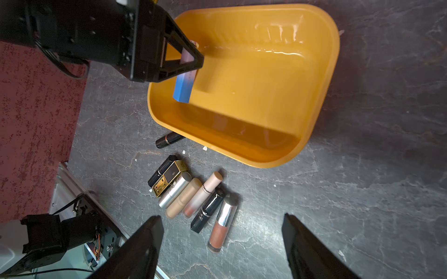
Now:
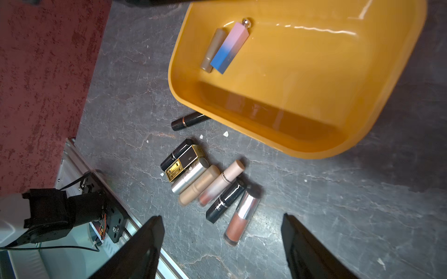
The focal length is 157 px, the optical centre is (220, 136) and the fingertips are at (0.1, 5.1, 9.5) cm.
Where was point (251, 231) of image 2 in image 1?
[233, 237]
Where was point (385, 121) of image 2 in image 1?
[333, 128]
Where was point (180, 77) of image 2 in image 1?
[159, 100]
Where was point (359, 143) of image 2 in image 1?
[314, 148]
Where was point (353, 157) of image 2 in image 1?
[311, 161]
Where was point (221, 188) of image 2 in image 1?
[203, 199]
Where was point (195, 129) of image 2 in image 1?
[178, 145]
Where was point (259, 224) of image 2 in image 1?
[239, 230]
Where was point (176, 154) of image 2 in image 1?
[161, 171]
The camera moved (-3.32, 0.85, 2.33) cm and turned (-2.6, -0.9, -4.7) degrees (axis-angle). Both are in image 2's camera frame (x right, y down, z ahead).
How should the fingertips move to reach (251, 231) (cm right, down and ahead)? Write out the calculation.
In image 1: (233, 237)
Lens distortion: small
Corrected for the turn = (233, 237) rotated by (2.6, 0.9, 4.7) degrees = (227, 228)
Parallax in x = 227 - 251 = -24 px
Pixels from centre = 227 - 220 = 7 px
Depth = (focal length × move right - pixels from centre × move ahead) / parallax = (157 × (-3.32) - 7 × 2.33) / (-24) = (-521.24 - 16.31) / (-24) = -537.55 / (-24) = 22.4 cm
Right of the camera ≈ 4.5 cm
Down from the camera ≈ 12.8 cm
Offset = (right, down, depth) - fingertips = (4.5, 12.8, 22.4) - (0.1, 5.1, 9.5) = (4.4, 7.7, 12.9) cm
Between the fingers? no
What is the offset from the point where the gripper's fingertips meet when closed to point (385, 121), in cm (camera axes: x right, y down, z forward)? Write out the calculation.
In image 1: (333, 128)
Lens distortion: small
Corrected for the turn = (333, 128) rotated by (2.6, 0.9, 4.7) degrees = (338, 130)
Parallax in x = 338 - 385 = -47 px
Pixels from centre = 338 - 220 = 118 px
Depth = (focal length × move right - pixels from centre × move ahead) / parallax = (157 × (-3.32) - 118 × 2.33) / (-47) = (-521.24 - 274.94) / (-47) = -796.18 / (-47) = 16.9 cm
Right of the camera = (x - centre x) × depth / focal length = (385 - 220) × 16.9 / 157 = 17.8 cm
Down from the camera = (y - centre y) × depth / focal length = (121 - 136) × 16.9 / 157 = -1.6 cm
Offset = (right, down, depth) - fingertips = (17.8, -1.6, 16.9) - (0.1, 5.1, 9.5) = (17.7, -6.7, 7.4) cm
Between the fingers? no
